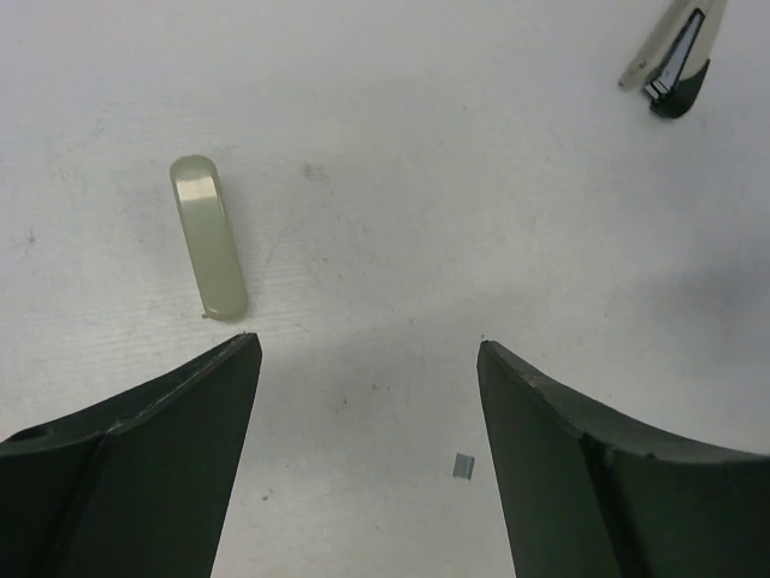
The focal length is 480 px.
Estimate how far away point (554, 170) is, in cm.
40.7
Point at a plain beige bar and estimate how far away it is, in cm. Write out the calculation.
Location: (208, 235)
Edge pixels: (189, 155), (230, 320)
Size in pixels = sqrt((230 - 189)^2 + (320 - 155)^2) = 170 px
Physical size: about 10.5 cm
Distance = focal length * physical size / size in pixels = 480 * 10.5 / 170 = 29.6 cm
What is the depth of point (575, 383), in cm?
39.1
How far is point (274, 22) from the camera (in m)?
0.361
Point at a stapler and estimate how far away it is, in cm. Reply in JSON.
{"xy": [677, 54], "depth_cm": 42.1}
